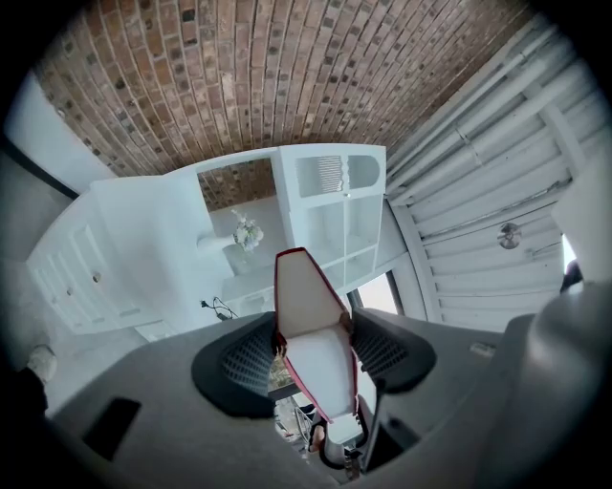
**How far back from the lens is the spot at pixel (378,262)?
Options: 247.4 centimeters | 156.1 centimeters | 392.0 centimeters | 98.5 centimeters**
156.1 centimeters

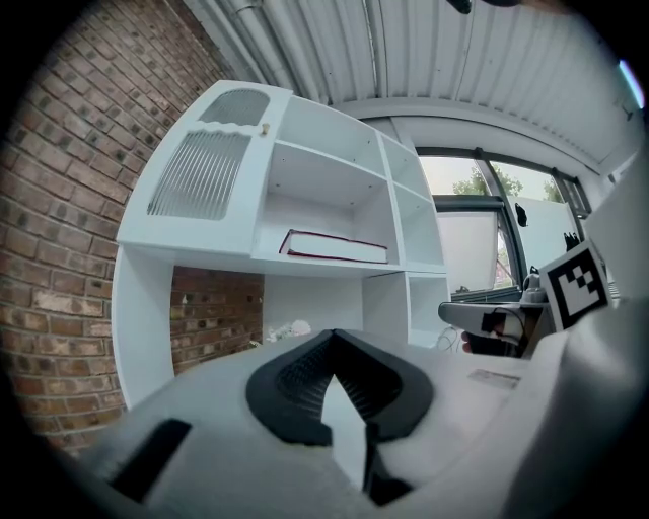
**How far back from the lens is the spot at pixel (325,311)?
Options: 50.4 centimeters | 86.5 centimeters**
86.5 centimeters

